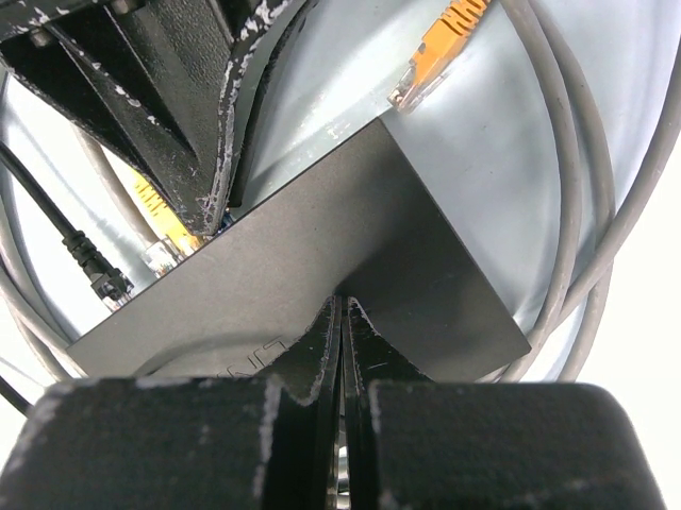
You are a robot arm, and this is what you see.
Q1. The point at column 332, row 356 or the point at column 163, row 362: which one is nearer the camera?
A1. The point at column 332, row 356, by the look of it.

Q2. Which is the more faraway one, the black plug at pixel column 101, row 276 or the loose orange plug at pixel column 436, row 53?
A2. That's the black plug.

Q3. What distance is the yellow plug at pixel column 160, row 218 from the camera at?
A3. About 0.165 m from the camera.

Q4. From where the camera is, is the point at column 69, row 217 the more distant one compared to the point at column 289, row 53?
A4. Yes

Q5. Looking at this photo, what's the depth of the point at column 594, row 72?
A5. Its depth is about 0.144 m.

